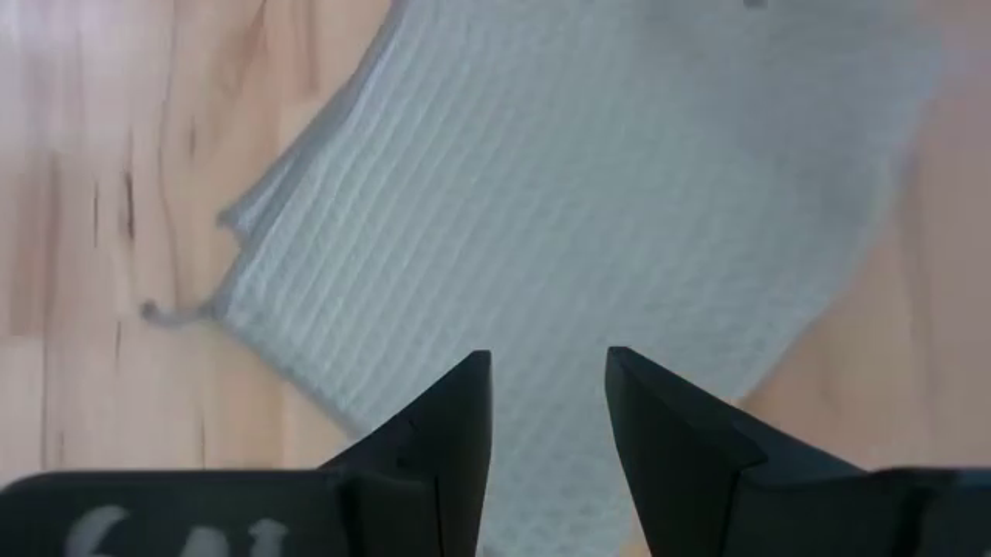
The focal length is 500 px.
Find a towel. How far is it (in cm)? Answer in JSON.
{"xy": [620, 170], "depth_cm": 17.1}
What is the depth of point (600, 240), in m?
0.17
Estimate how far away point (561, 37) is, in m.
0.18
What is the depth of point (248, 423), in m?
0.20
